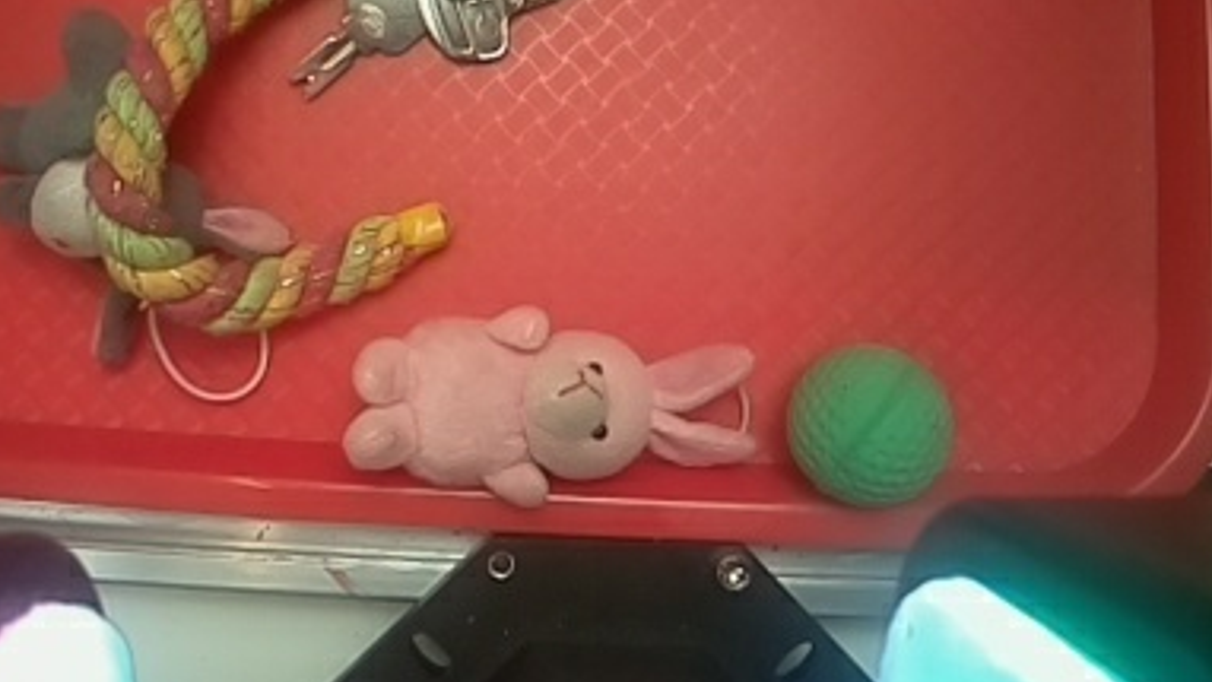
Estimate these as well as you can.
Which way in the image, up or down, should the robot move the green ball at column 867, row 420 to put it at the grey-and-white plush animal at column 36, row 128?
up

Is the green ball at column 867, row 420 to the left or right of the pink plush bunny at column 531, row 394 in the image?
right

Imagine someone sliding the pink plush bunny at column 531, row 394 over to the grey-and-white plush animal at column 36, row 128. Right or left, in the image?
left

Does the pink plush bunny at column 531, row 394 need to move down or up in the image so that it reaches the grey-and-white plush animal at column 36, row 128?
up

